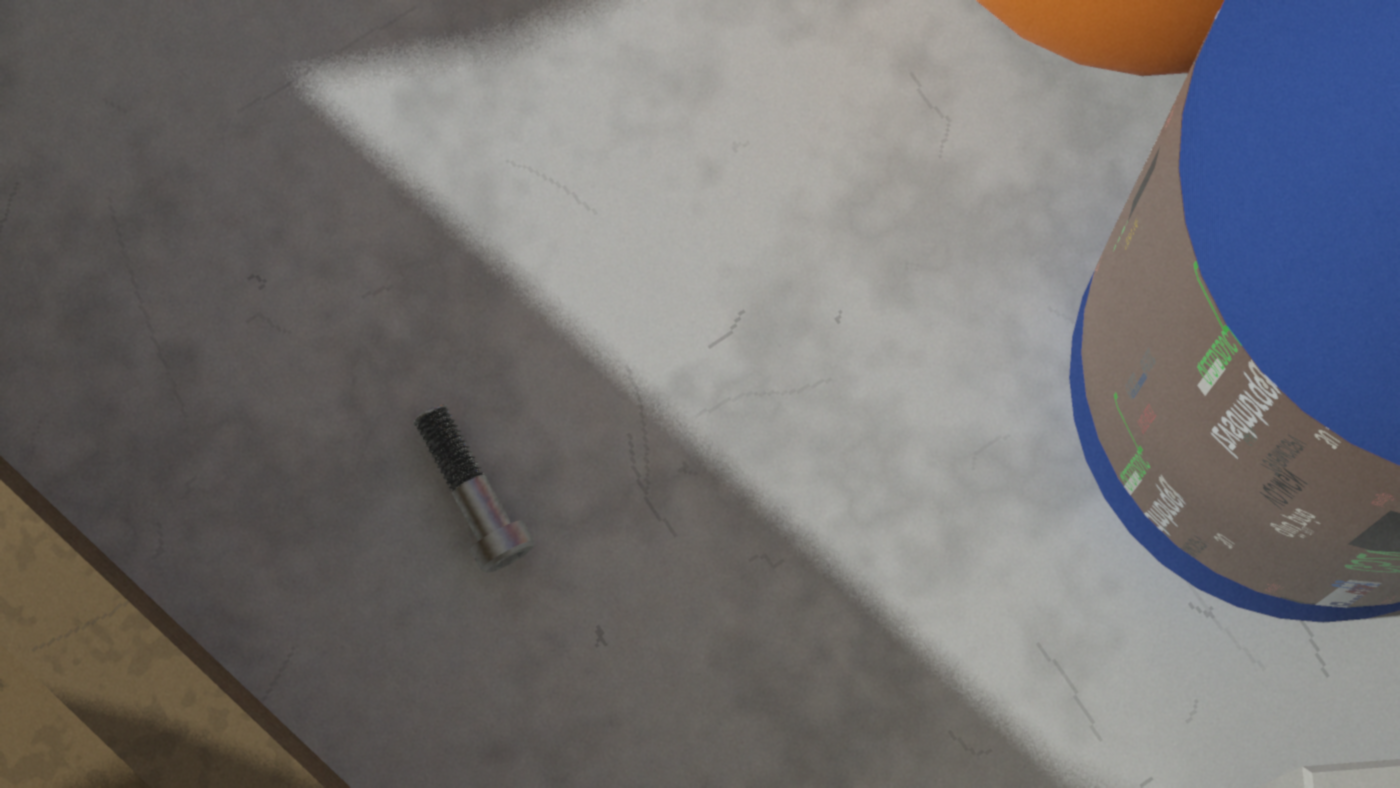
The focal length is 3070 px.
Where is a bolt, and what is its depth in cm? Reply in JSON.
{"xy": [473, 493], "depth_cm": 39.0}
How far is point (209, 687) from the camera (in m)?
0.32
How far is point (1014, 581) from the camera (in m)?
0.39
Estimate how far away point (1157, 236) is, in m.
0.32
